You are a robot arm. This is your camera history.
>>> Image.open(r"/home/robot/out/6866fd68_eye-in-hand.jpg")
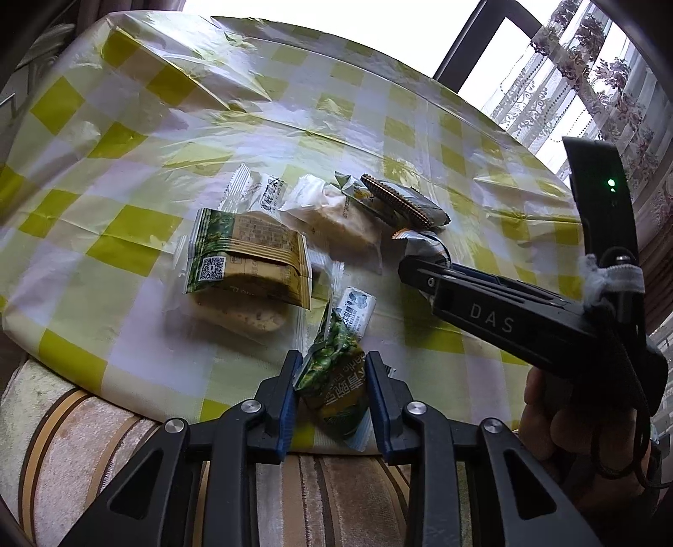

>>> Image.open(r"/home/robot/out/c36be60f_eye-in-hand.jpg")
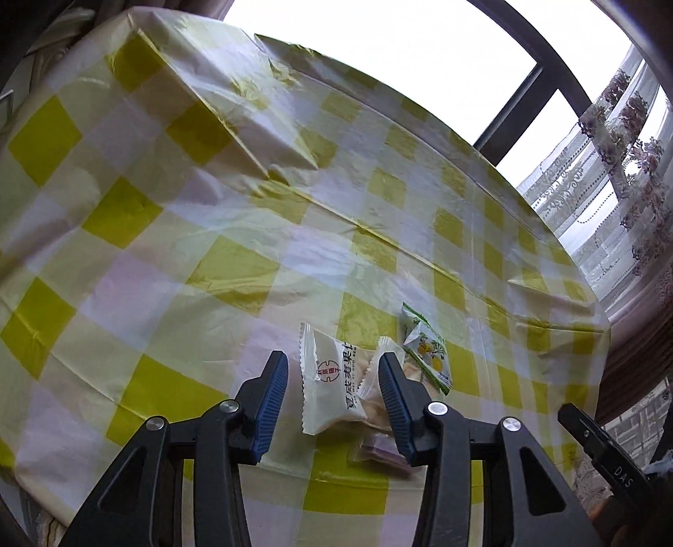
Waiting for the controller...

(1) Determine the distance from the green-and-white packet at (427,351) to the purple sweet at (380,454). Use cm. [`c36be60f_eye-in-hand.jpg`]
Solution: 8.9
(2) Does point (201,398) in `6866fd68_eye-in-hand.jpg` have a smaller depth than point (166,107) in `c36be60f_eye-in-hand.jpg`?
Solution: yes
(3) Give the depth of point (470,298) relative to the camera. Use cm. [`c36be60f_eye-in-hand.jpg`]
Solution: 31.6
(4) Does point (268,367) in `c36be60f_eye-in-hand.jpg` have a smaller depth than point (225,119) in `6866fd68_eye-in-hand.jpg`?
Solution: yes
